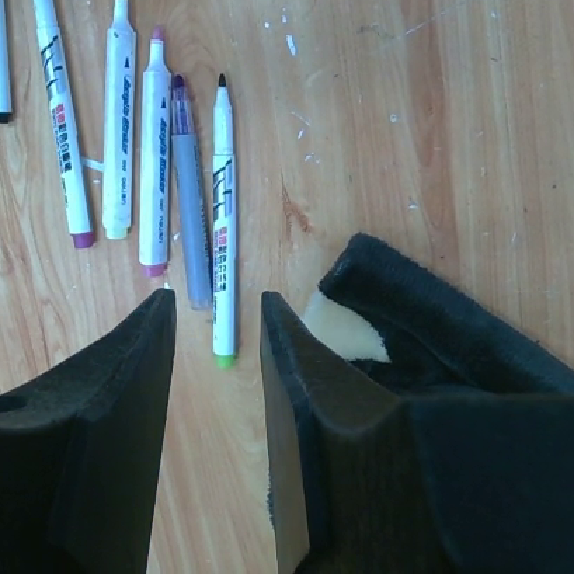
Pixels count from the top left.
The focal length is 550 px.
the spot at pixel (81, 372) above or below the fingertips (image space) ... Below.
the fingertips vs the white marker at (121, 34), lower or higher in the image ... Lower.
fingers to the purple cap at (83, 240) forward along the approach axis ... 81 mm.
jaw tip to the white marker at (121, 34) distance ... 142 mm.
